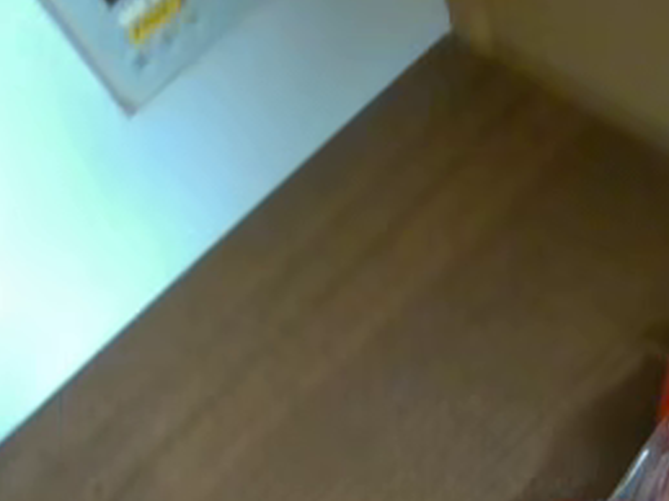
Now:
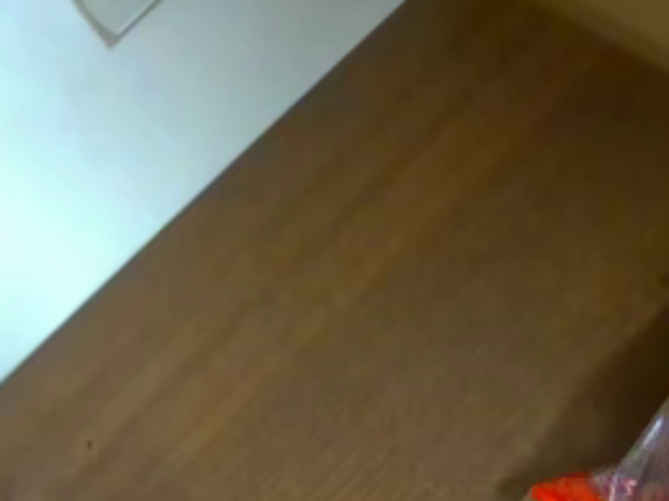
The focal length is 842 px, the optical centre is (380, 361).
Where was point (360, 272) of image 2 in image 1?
[360, 325]
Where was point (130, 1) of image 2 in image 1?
[149, 76]
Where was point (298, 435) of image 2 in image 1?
[300, 479]
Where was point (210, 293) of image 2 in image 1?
[217, 344]
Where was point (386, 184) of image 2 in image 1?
[384, 243]
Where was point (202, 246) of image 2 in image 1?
[210, 300]
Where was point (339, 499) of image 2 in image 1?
out of view
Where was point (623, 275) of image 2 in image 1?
[608, 328]
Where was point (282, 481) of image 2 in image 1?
out of view
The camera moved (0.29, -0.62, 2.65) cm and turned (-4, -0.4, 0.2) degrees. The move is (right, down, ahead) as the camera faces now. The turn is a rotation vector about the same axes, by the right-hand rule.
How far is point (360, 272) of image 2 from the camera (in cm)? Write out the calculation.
In image 1: (360, 325)
Lens distortion: small
Without the rotation = (360, 325) rotated by (4, 0.4, -0.2) degrees = (366, 266)
Parallax in x = 366 - 360 = 6 px, too small to triangulate
Depth by eye: about 51.2 cm
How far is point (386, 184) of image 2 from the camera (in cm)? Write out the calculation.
In image 1: (384, 243)
Lens distortion: small
Without the rotation = (384, 243) rotated by (4, 0.4, -0.2) degrees = (389, 182)
Parallax in x = 389 - 386 = 3 px, too small to triangulate
Depth by eye: about 53.3 cm
